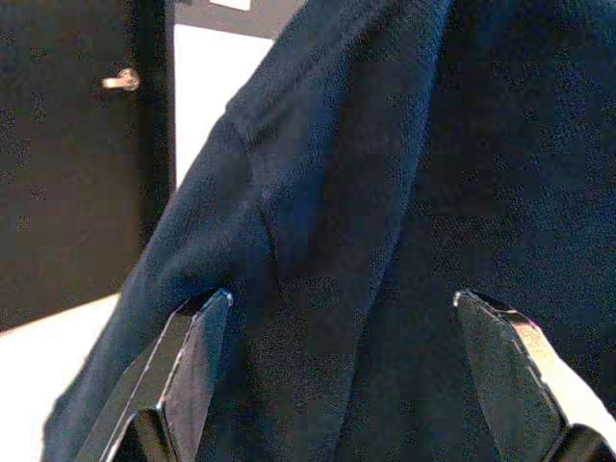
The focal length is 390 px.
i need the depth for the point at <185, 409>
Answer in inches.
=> 2.9 inches.
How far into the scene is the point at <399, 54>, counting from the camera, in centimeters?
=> 8.3 centimeters.
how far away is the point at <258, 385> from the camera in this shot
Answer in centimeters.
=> 10.1 centimeters.
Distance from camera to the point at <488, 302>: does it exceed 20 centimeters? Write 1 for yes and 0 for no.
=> 0
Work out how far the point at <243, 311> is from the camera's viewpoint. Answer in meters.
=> 0.105 meters.
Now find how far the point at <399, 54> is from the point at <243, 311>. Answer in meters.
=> 0.074 meters.
